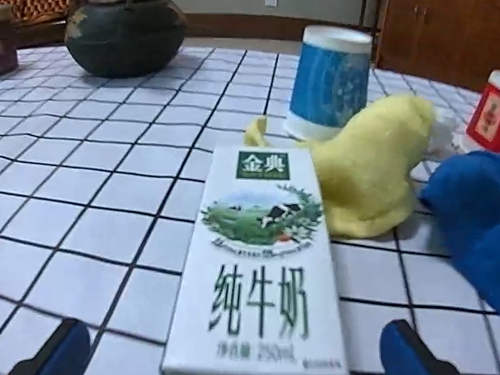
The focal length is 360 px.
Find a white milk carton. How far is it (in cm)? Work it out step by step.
Pixel: (258, 284)
Edge pixels: (184, 267), (334, 274)
Size in the image = sqrt((334 - 184)^2 + (274 - 267)^2) = 150 px
True size ≈ 5.1 cm
Distance = focal length * true size / size in the image = 360 * 5.1 / 150 = 12.2 cm
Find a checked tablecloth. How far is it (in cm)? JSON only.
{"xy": [5, 195], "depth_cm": 21.0}
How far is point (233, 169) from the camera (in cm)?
17.2
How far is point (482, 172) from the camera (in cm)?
16.4
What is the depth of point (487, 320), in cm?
14.7
